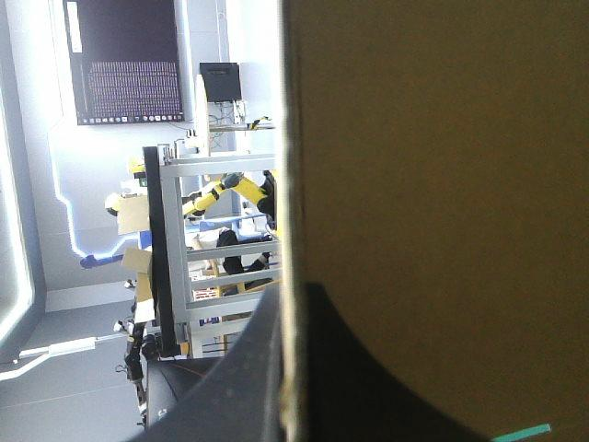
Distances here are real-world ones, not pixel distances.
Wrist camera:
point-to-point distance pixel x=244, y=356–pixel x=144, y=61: 5.57 meters.
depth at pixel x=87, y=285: 5.34 meters.
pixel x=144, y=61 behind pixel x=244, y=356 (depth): 5.08 meters.
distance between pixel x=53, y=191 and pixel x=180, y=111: 1.66 meters.
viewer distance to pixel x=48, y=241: 5.18 meters.
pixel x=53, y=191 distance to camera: 5.12 meters.
